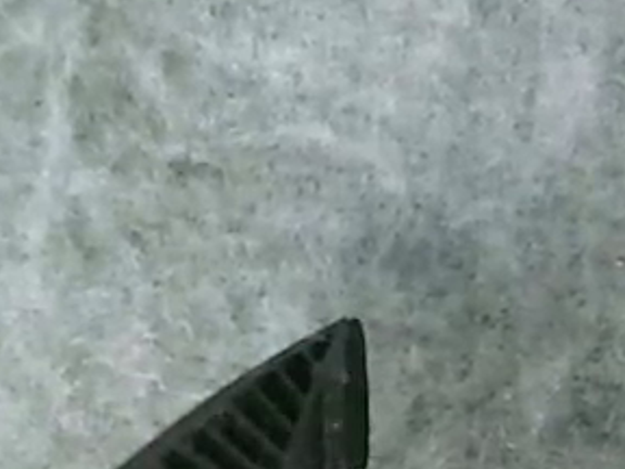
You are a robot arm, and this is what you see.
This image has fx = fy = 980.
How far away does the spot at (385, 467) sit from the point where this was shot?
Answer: It's about 5.7 inches away.
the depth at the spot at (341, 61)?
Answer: It's 5.5 inches away.
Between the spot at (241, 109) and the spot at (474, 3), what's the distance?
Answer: About 1.5 inches.
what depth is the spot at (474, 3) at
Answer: Approximately 5.5 inches.
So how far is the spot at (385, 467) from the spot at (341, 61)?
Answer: Estimated: 2.3 inches.
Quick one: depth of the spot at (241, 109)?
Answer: The camera is 5.6 inches from the spot at (241, 109).
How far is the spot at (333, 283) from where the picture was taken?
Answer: That's 5.6 inches.
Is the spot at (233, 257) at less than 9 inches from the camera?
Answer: Yes
